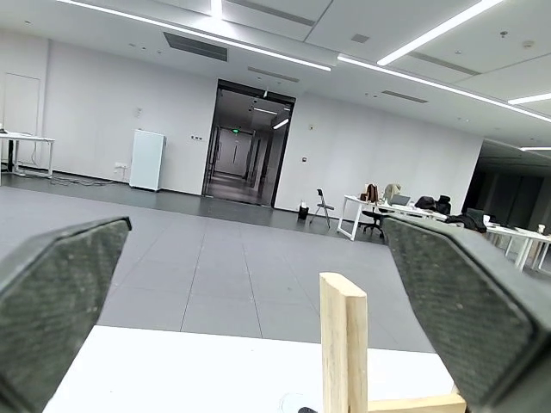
Question: Am I right that point 90,313 is closer to the camera than point 353,351, or not? Write 1 for yes and 0 for no.
Answer: 1

Question: Is the distance from the camera to point 346,282 smaller than the distance from the camera to point 500,355? Write 1 for yes and 0 for no.
Answer: 0

Question: How far back from the lens is point 455,228?
Answer: 6.9 centimeters

Question: depth of point 103,237
Answer: 8.2 centimeters

Question: Please tell me the depth of point 436,301 as seen from the camera.
Answer: 6.8 centimeters

Question: So how far is point 103,237 from point 90,313?
Answer: 2.2 centimeters

Question: Kindly provide the distance between point 455,228 and point 346,282.
Answer: 16.5 centimeters

